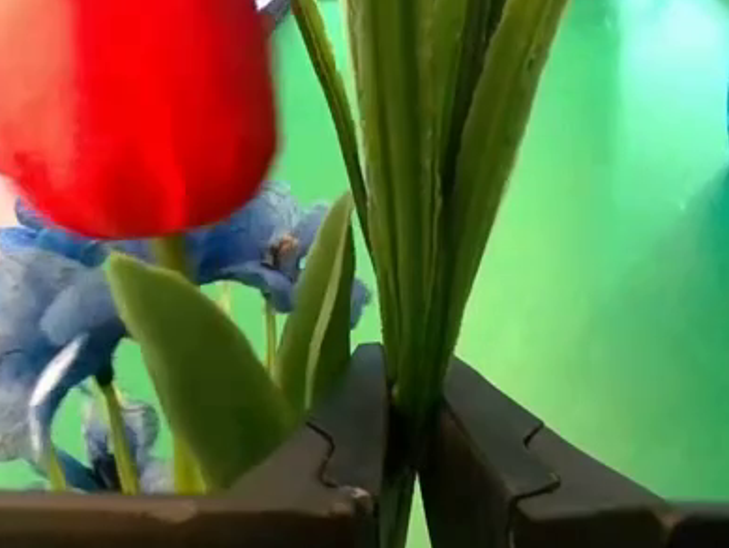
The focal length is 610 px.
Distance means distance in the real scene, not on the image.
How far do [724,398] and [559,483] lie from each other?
1.148ft

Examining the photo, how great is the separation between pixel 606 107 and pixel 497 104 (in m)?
0.522

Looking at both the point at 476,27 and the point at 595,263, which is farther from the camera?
the point at 595,263

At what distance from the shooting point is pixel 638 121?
525 millimetres

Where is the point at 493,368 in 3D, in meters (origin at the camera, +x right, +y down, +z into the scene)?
(0.081, 0.060, 0.391)

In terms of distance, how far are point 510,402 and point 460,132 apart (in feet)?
0.115

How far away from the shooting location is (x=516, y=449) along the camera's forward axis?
0.069 meters

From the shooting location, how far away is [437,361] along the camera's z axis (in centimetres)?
8.7

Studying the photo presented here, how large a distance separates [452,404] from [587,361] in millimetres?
329

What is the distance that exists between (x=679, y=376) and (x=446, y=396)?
335mm

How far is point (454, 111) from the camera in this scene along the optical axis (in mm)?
76

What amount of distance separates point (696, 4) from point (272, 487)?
0.726 metres

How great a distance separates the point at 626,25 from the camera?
0.624 meters

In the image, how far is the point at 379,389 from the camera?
0.087 m

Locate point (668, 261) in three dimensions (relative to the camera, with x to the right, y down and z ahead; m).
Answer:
(0.205, -0.008, 0.424)

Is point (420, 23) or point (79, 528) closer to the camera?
point (79, 528)

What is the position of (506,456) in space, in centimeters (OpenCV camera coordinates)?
(1.5, 2.0, 6.7)

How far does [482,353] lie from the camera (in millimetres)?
400

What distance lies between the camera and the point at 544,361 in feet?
1.276

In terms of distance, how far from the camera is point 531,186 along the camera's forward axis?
0.494 metres

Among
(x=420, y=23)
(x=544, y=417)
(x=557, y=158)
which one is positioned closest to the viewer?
(x=420, y=23)

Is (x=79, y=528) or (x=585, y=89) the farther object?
(x=585, y=89)

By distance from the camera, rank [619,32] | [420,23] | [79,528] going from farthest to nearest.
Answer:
[619,32] → [420,23] → [79,528]
